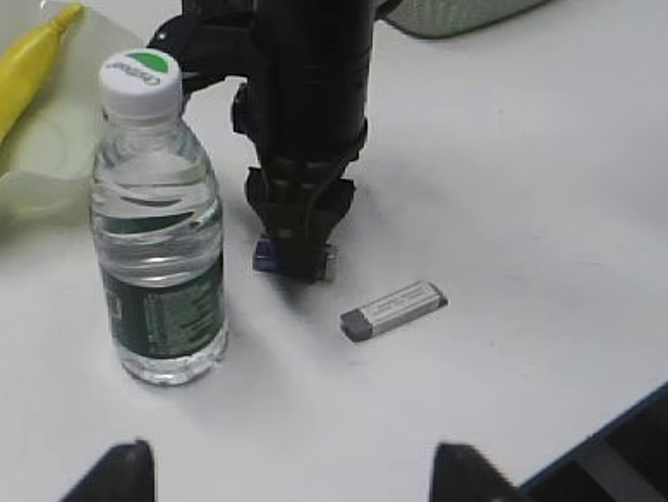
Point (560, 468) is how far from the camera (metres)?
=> 0.412 m.
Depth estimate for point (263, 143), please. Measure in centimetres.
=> 40.3 cm.
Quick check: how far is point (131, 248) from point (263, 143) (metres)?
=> 0.088 m.
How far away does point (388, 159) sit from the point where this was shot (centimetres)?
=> 56.7 cm.
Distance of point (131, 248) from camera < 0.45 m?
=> Yes.
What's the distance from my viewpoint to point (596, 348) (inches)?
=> 18.3 in.
